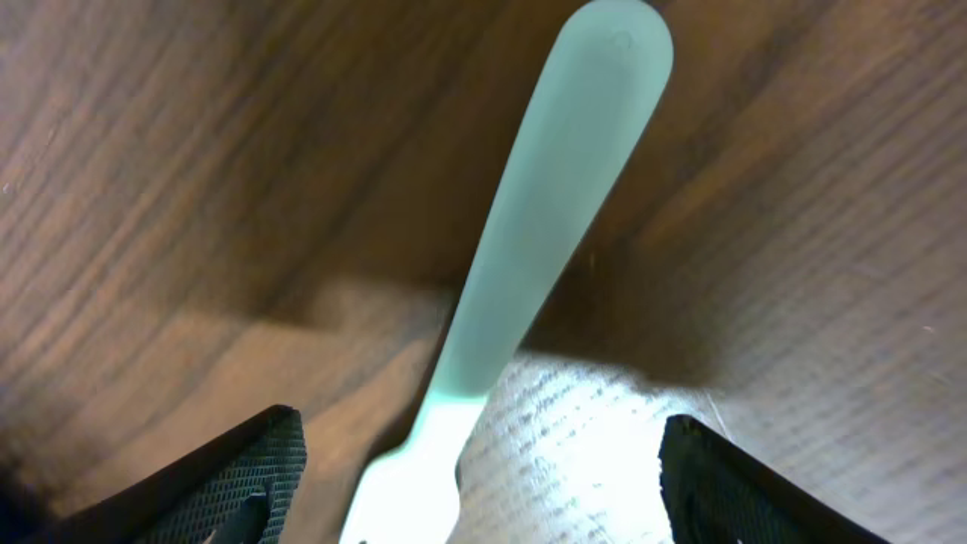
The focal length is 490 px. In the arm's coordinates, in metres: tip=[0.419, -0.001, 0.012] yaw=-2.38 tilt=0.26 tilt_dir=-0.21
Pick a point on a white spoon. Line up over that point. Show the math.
White spoon: pixel (602, 80)
Spot straight below the gripper: (492, 397)
Offset right in the picture ≈ 0.022 m
Offset up in the picture ≈ 0.071 m
Picture right, in the arm's axes = (cos(yaw), sin(yaw)) = (cos(-2.38), sin(-2.38)) = (-0.724, -0.690)
Picture up, in the arm's axes = (-sin(yaw), cos(yaw)) = (0.690, -0.724)
Move = offset right × picture right + offset up × picture up = 0.022 × (-0.724, -0.690) + 0.071 × (0.690, -0.724) = (0.033, -0.067) m
Target = tip + move = (0.419, -0.001) + (0.033, -0.067) = (0.452, -0.068) m
Distance to move = √(0.033² + (-0.067)²) = 0.075 m
Lined up before the move (within 0.02 m)? 0.075 ≥ 0.02, so no
